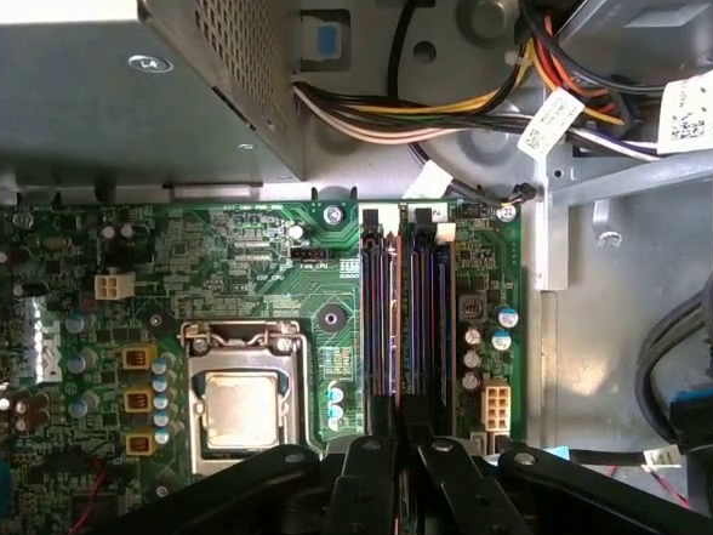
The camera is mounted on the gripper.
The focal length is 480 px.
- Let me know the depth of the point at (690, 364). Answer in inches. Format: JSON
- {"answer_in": 8.6}
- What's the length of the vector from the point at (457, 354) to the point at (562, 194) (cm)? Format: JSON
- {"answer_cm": 7.7}
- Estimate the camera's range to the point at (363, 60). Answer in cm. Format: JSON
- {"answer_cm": 20.6}
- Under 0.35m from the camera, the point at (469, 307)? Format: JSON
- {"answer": true}
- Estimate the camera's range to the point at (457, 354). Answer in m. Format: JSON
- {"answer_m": 0.193}
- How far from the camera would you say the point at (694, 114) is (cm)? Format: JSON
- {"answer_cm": 9.8}
